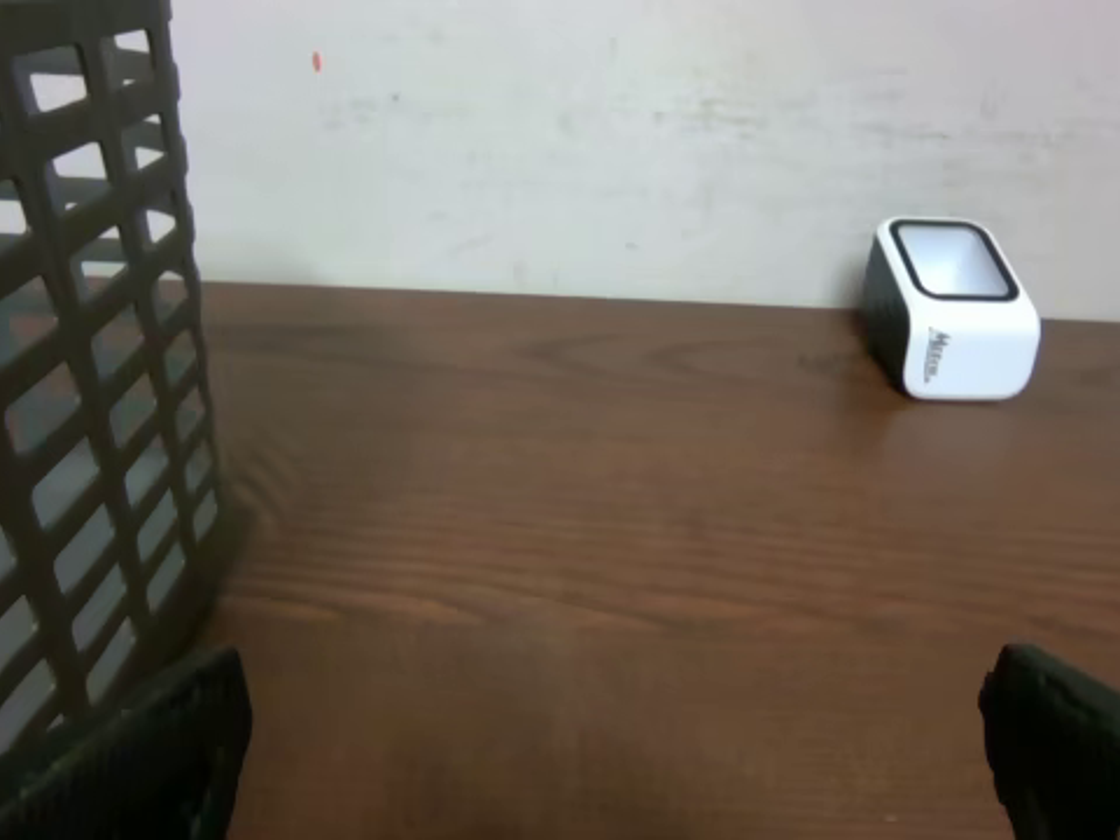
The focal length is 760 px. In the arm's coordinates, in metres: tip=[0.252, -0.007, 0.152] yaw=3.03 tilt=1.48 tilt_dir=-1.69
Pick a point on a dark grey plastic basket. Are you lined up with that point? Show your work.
Dark grey plastic basket: at (43, 528)
Going straight down, the gripper lands: below the image
Gap right in the image ≈ -0.144 m
Gap up in the image ≈ 0.088 m
Image right, in the arm's axes = (cos(yaw), sin(yaw)) = (cos(3.03), sin(3.03)) = (-0.994, 0.111)
Image up, in the arm's axes = (-sin(yaw), cos(yaw)) = (-0.111, -0.994)
Move = gap right × image right + gap up × image up = -0.144 × (-0.994, 0.111) + 0.088 × (-0.111, -0.994) = (0.133, -0.103) m
Target = tip + move = (0.252, -0.007) + (0.133, -0.103) = (0.385, -0.110) m
Length of the move = √(0.133² + (-0.103)²) = 0.168 m
Lined up (within 0.02 m)? 0.168 ≥ 0.02, so no
